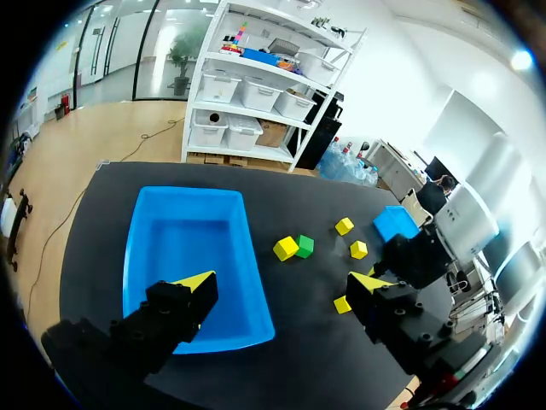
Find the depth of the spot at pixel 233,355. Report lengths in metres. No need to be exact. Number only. 0.18
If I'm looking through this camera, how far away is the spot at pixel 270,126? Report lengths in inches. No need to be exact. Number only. 62
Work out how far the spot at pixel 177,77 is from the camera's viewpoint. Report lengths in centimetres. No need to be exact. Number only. 180
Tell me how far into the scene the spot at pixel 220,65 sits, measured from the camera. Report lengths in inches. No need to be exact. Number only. 47
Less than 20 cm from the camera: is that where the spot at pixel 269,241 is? Nope
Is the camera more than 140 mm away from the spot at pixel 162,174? Yep
